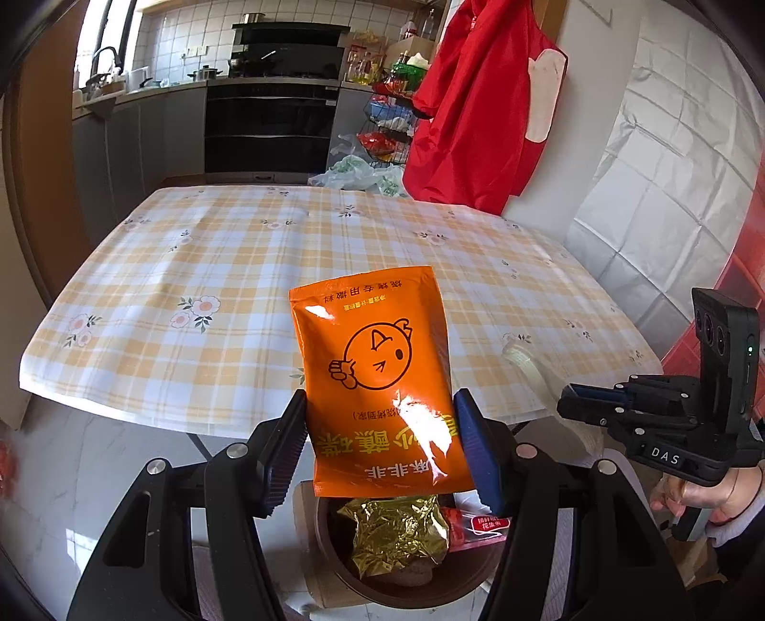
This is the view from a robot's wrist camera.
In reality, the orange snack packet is 2 inches wide.
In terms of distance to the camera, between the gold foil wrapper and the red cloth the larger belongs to the red cloth.
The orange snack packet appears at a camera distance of 5 inches.
